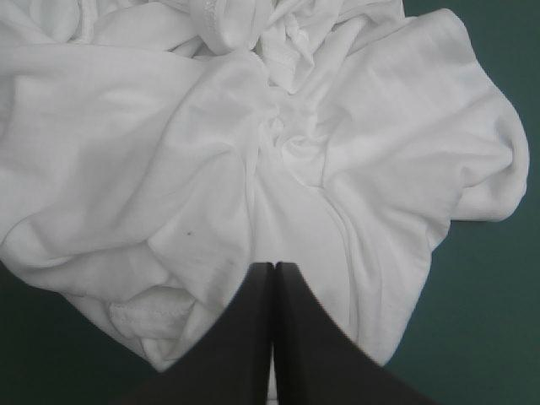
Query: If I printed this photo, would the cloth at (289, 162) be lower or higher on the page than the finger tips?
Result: higher
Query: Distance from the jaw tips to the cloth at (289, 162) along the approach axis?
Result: 128 millimetres
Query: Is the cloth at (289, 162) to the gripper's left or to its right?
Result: right
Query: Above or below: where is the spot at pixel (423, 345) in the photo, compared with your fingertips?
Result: below
